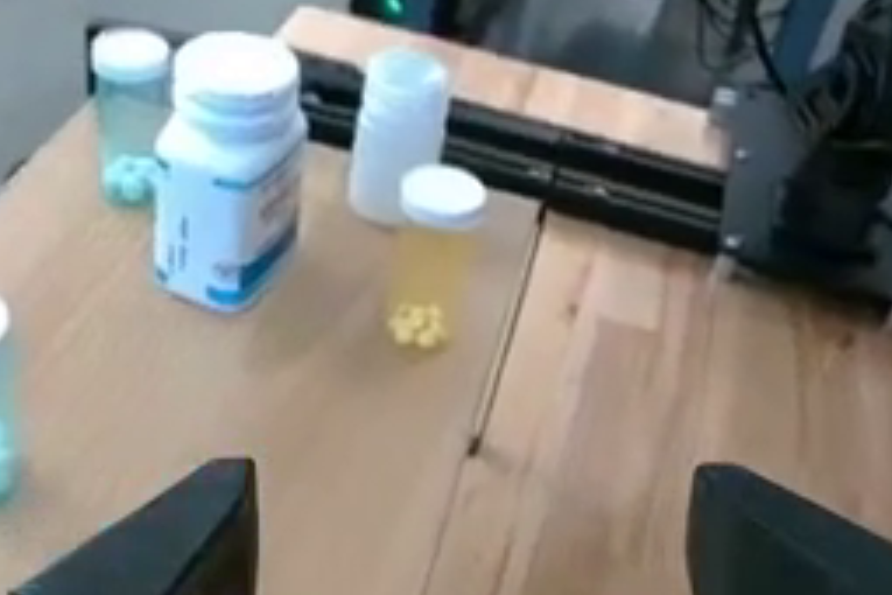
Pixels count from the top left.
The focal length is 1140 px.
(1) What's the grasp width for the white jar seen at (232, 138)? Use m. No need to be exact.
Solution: 0.04 m
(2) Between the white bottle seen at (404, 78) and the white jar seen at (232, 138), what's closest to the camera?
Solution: the white jar
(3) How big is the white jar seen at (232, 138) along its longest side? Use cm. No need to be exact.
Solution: 9 cm
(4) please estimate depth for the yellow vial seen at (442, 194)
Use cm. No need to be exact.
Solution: 36 cm
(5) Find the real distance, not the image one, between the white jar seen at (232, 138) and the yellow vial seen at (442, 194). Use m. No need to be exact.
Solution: 0.07 m
